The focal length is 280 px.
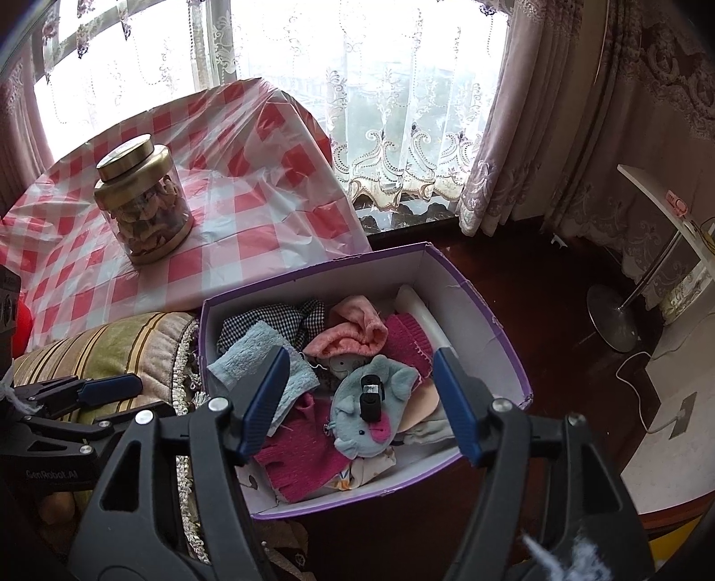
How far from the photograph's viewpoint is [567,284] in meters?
1.15

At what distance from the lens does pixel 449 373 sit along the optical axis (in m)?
0.10

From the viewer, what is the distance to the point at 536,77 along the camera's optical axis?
601 mm

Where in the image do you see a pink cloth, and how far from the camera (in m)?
(357,330), 0.330 m

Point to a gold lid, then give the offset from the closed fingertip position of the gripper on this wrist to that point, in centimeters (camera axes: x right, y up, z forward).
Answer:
(134, 177), offset (-29.0, 16.5, 11.4)

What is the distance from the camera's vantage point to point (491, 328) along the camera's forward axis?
0.948 ft

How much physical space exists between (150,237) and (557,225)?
1.79 meters

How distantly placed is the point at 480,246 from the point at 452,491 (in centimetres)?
109.6

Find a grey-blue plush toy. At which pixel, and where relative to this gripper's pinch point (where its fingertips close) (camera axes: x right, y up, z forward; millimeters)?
[357, 424], offset (-5, -112, 123)

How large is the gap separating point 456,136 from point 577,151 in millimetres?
682

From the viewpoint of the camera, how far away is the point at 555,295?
1107 mm

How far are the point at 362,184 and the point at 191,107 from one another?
2.428 ft

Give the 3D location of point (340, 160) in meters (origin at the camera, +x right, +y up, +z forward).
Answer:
(-0.075, 0.431, 0.944)

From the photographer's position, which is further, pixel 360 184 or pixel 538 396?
pixel 360 184

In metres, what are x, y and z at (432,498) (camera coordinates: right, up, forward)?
(0.201, -0.621, 0.573)

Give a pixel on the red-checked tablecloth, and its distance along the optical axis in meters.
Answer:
(267, 178), 0.422 meters

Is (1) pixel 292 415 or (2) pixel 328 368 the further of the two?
(2) pixel 328 368

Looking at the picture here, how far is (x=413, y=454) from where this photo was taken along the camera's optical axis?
0.28 m

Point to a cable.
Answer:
(640,403)

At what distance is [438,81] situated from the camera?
0.81 m

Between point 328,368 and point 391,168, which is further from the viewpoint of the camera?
point 391,168

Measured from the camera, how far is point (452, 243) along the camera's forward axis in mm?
1287

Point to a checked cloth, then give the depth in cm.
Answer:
(267, 320), 30.2 cm
